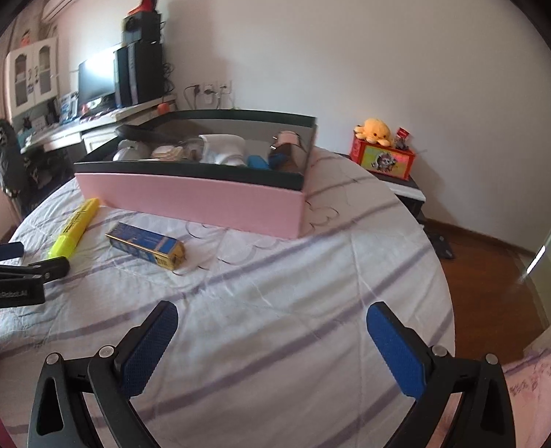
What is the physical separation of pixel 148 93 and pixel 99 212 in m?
1.155

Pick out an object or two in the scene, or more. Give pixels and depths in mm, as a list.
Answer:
- small box [147,245]: 156 mm
- orange plush toy [375,133]: 988 mm
- pink box [187,196]: 186 mm

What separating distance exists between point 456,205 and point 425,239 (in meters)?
1.627

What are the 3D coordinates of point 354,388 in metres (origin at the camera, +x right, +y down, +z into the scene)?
(0.044, 0.087, 0.093)

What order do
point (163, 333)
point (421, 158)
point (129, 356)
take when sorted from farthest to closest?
point (421, 158) > point (163, 333) > point (129, 356)

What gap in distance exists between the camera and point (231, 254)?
0.170 metres

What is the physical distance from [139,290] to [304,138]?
12.83 inches

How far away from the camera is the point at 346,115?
1.137m

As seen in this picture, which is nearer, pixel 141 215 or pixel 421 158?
pixel 141 215

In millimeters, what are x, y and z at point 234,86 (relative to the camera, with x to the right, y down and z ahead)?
(-231, -802, 1126)

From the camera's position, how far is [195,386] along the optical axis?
9.0 cm

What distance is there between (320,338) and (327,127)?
4.200ft

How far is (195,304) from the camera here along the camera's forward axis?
133 millimetres

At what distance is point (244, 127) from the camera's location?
36.7 cm

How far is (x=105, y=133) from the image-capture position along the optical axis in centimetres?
79.4

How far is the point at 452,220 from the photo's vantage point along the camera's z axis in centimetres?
136.8

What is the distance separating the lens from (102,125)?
2.614 feet

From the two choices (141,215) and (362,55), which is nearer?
(141,215)
